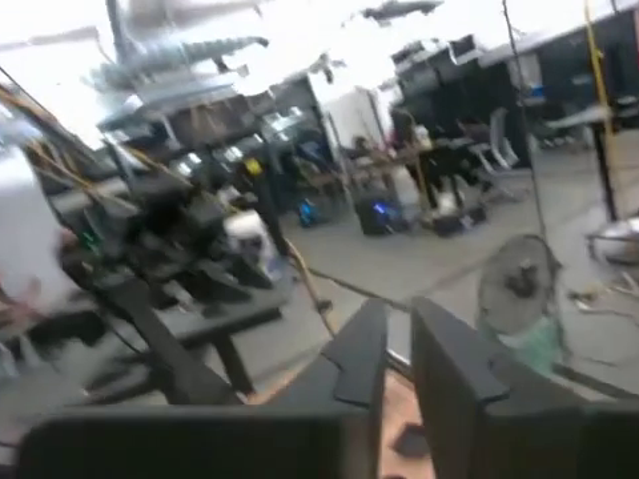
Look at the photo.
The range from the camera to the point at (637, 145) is 3.59 metres.
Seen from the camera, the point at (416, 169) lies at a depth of 4.96 metres.
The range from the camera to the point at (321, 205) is 6.41 metres.
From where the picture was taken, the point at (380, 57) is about 5.23 metres away.
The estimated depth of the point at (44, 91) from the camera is 4.79 metres.
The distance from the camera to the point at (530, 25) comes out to 3.71 metres.
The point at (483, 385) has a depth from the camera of 0.06 metres.
